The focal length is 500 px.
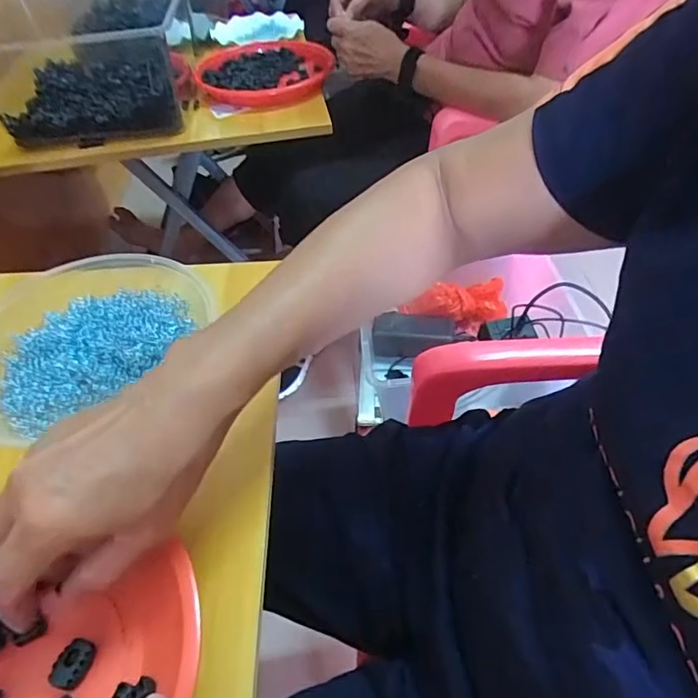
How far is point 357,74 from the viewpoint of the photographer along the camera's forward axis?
0.79 m

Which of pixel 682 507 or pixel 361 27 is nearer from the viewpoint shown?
pixel 682 507

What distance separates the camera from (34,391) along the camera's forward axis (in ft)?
1.22

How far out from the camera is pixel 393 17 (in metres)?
0.86

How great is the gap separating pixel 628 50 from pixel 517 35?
657 millimetres

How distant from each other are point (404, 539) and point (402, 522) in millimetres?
14

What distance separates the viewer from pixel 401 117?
0.78 m

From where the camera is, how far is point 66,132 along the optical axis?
74.4 centimetres

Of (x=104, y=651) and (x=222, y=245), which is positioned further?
(x=222, y=245)

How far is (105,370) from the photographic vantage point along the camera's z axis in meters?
0.38

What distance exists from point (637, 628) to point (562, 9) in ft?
2.29

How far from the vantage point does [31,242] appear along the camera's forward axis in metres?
1.13

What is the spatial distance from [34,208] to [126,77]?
1.325 feet

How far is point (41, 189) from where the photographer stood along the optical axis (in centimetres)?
106.4

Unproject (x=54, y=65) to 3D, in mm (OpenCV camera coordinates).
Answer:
(-512, -493, 867)

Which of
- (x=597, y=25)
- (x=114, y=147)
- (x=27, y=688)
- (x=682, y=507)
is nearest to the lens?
(x=682, y=507)

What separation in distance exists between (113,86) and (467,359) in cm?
79.3

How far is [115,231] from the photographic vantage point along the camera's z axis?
3.991 ft

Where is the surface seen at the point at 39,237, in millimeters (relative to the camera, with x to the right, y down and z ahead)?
(-701, -252, 1127)

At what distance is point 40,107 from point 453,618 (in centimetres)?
94.4

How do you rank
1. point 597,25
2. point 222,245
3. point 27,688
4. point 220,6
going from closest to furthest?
point 27,688 < point 597,25 < point 222,245 < point 220,6

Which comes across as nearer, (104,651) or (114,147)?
(104,651)

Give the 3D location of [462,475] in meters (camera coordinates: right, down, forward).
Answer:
(0.091, 0.102, 0.401)
